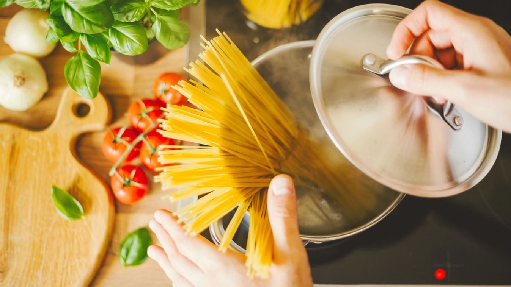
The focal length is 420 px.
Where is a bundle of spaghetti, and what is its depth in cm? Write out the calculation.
Position in the image: (237, 149)
Opposite edges: (204, 39), (268, 272)
Apparent span = √((268 − 204)² + (272 − 39)²) = 242 px
True span ≈ 23.3 cm
Distance = focal length × true span ÷ apparent span = 420 × 23.3 ÷ 242 = 40.4 cm
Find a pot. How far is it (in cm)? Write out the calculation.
Position in the image: (315, 199)
Opposite edges: (280, 46), (338, 237)
Apparent span = √((338 − 280)² + (237 − 46)²) = 200 px
True span ≈ 22.6 cm
Distance = focal length × true span ÷ apparent span = 420 × 22.6 ÷ 200 = 47.5 cm
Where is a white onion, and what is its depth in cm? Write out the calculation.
Position in the image: (29, 33)
Opposite edges: (18, 12), (41, 56)
Apparent span = √((41 − 18)² + (56 − 12)²) = 50 px
True span ≈ 6.4 cm
Distance = focal length × true span ÷ apparent span = 420 × 6.4 ÷ 50 = 53.8 cm
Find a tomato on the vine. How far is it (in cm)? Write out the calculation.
Position in the image: (153, 150)
Opposite edges: (146, 167), (160, 134)
Apparent span = √((160 − 146)² + (167 − 134)²) = 36 px
True span ≈ 4.6 cm
Distance = focal length × true span ÷ apparent span = 420 × 4.6 ÷ 36 = 53.7 cm
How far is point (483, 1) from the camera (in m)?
0.58
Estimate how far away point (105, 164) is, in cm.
57.1
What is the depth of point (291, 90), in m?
0.51
